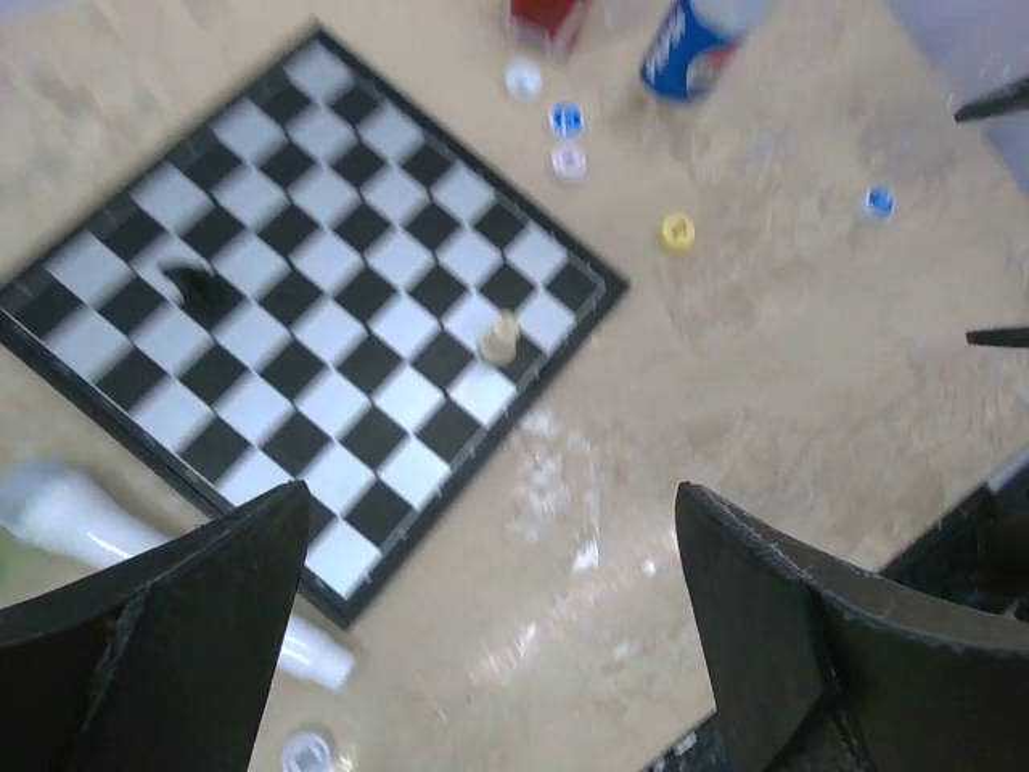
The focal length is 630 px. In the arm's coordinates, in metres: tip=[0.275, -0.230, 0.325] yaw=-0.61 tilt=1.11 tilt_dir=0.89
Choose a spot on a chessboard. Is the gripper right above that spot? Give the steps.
Chessboard: pixel (269, 312)
Going straight down, the gripper lands at: (441, 539)
Offset right in the picture ≈ -0.123 m
Offset up in the picture ≈ 0.147 m
Picture right, in the arm's axes = (cos(yaw), sin(yaw)) = (cos(-0.61), sin(-0.61)) = (0.820, -0.573)
Picture up, in the arm's axes = (-sin(yaw), cos(yaw)) = (0.573, 0.820)
Move = offset right * picture right + offset up * picture up = -0.123 * (0.820, -0.573) + 0.147 * (0.573, 0.820) = (-0.017, 0.191) m
Goal = tip + move = (0.275, -0.230) + (-0.017, 0.191) = (0.258, -0.039) m
Length of the move = sqrt((-0.017)^2 + 0.191^2) = 0.192 m
Lined up (within 0.02 m)? 0.192 >= 0.02, so no
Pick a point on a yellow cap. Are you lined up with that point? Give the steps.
Yellow cap: pixel (677, 225)
Going straight down, the gripper lands at: (441, 539)
Offset right in the picture ≈ 0.180 m
Offset up in the picture ≈ 0.249 m
Picture right, in the arm's axes = (cos(yaw), sin(yaw)) = (cos(-0.61), sin(-0.61)) = (0.820, -0.573)
Picture up, in the arm's axes = (-sin(yaw), cos(yaw)) = (0.573, 0.820)
Move = offset right * picture right + offset up * picture up = 0.180 * (0.820, -0.573) + 0.249 * (0.573, 0.820) = (0.290, 0.101) m
Goal = tip + move = (0.275, -0.230) + (0.290, 0.101) = (0.565, -0.129) m
Length of the move = sqrt(0.290^2 + 0.101^2) = 0.307 m
Lined up (within 0.02 m)? 0.307 >= 0.02, so no
